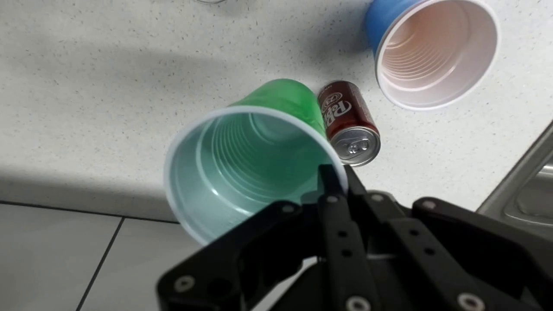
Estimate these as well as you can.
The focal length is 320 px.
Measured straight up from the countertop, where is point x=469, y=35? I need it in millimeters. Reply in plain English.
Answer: Measured up from the countertop, point x=469, y=35 is at 98 millimeters.
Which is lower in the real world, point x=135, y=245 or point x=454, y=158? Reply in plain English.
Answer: Of point x=135, y=245 and point x=454, y=158, point x=454, y=158 is lower.
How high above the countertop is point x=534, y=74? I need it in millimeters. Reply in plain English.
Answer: Measured up from the countertop, point x=534, y=74 is at 0 millimeters.
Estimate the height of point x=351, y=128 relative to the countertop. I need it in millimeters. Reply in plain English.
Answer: Point x=351, y=128 is 102 millimeters above the countertop.
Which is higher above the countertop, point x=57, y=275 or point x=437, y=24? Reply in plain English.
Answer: The one that's higher is point x=57, y=275.
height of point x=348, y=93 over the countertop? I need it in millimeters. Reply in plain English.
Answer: Measured up from the countertop, point x=348, y=93 is at 43 millimeters.
